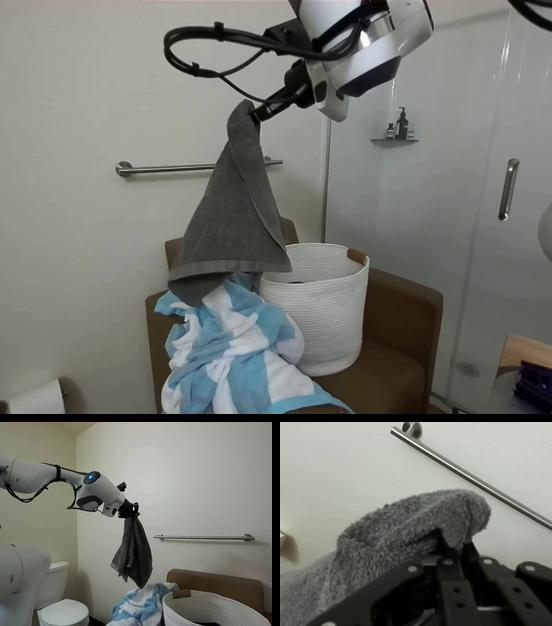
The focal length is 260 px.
- z offset pixel (509, 485) from pixel (492, 619): 55.8 centimeters
- d_depth(pixel (298, 555), pixel (415, 491)): 32.1 centimeters
- depth to pixel (304, 530): 94.5 centimeters
- sensor-to-pixel (452, 612) distance: 8.5 centimeters
